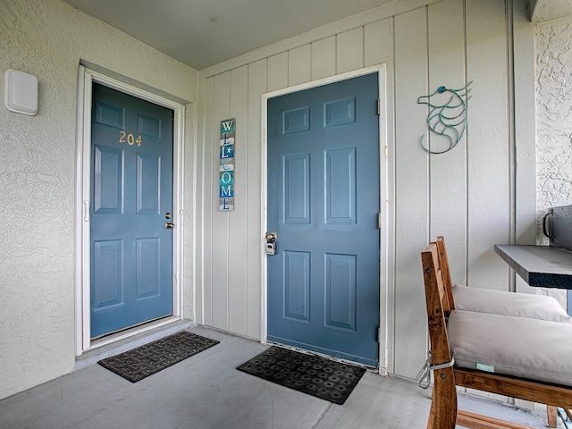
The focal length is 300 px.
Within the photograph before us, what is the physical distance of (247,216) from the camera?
2.62 meters

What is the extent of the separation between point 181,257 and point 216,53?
1926 mm

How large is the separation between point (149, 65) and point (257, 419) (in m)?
2.74

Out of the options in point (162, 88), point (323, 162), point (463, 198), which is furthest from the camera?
point (162, 88)

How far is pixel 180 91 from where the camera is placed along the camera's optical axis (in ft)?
9.23

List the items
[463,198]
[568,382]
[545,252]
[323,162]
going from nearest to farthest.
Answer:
[568,382] < [545,252] < [463,198] < [323,162]

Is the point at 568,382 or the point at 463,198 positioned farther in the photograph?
the point at 463,198

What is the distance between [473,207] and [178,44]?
2557 mm

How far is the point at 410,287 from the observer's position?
194cm

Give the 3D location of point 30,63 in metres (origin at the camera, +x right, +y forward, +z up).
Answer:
(-1.59, 1.86, 0.94)

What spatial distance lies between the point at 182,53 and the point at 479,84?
2338 mm

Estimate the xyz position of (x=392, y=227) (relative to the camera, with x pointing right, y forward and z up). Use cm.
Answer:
(72, 200, -9)

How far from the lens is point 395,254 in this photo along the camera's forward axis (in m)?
1.99

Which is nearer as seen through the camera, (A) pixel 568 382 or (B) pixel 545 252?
(A) pixel 568 382

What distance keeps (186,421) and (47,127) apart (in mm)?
1973

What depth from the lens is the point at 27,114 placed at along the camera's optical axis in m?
1.85

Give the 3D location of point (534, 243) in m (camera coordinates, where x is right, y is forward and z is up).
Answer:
(1.36, 1.64, -0.16)

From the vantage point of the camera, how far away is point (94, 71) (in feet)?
7.47

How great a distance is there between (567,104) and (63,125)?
3.04 m

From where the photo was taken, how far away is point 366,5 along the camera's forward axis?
2033 mm

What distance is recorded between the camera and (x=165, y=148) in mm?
2842

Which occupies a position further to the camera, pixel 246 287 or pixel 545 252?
pixel 246 287

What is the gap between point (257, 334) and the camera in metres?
2.53
